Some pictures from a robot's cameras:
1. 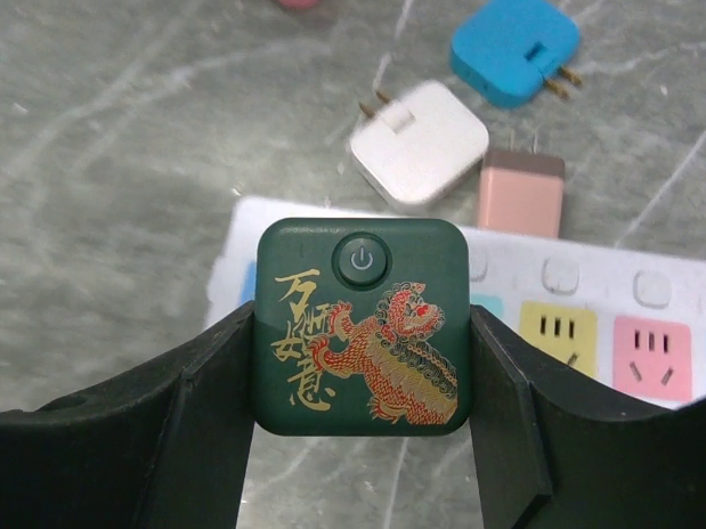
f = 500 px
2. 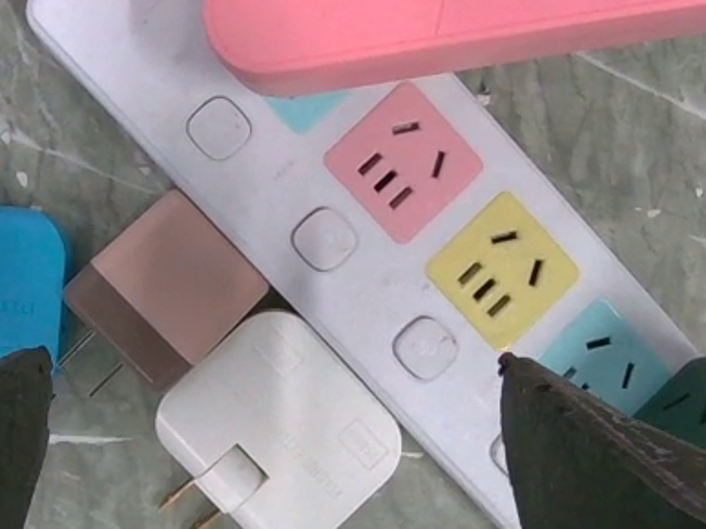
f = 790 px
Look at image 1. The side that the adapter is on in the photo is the right.
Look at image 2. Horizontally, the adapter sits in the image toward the left.
